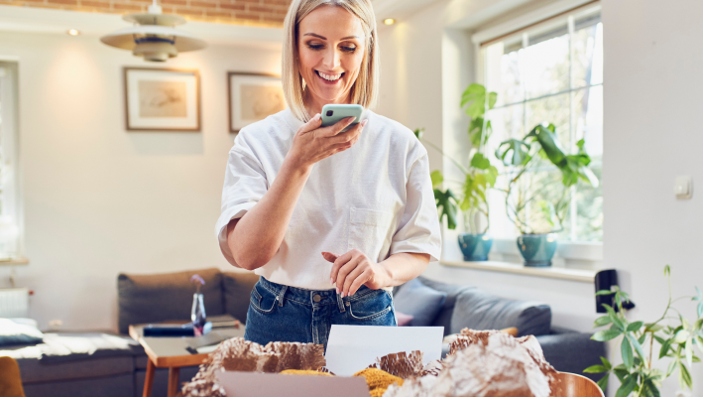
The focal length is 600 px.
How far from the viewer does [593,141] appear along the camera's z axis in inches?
119

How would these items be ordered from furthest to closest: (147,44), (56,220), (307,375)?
1. (56,220)
2. (147,44)
3. (307,375)

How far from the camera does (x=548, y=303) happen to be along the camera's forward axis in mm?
3064

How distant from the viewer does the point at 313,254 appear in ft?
3.17

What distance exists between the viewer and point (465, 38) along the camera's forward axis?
12.9 feet

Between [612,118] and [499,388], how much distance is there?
96.3 inches

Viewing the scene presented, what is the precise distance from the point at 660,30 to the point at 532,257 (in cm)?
130

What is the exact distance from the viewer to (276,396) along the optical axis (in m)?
0.42

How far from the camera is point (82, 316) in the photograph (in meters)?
4.65

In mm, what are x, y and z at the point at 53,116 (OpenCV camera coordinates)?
(-2286, -627, 4597)

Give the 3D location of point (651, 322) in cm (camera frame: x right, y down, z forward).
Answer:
(121, 50, 239)

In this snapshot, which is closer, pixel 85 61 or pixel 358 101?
pixel 358 101

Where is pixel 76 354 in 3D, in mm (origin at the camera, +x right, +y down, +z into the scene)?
(-1648, 937, 3600)

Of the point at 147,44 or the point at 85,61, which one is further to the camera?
the point at 85,61

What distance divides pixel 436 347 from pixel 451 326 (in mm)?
2769

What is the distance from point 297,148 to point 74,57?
178 inches

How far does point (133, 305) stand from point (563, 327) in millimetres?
2969

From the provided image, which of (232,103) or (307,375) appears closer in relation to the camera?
(307,375)

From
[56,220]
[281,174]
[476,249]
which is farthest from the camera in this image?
[56,220]

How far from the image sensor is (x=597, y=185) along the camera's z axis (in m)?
2.92

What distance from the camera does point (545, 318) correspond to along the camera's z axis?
2743 mm

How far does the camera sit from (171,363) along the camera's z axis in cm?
300

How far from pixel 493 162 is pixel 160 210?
271cm
